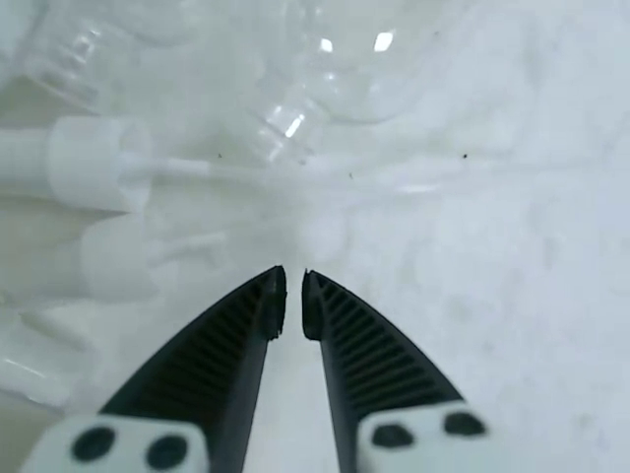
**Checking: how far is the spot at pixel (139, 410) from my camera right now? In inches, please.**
The spot at pixel (139, 410) sits about 3 inches away.

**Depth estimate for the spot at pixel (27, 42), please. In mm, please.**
About 130 millimeters from the camera.

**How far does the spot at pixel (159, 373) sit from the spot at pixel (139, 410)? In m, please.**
Looks like 0.01 meters.

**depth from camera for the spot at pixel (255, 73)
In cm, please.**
That's 14 centimeters.

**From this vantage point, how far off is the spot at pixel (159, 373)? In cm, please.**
I'd say 9 centimeters.

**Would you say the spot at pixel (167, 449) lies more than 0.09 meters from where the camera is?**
No

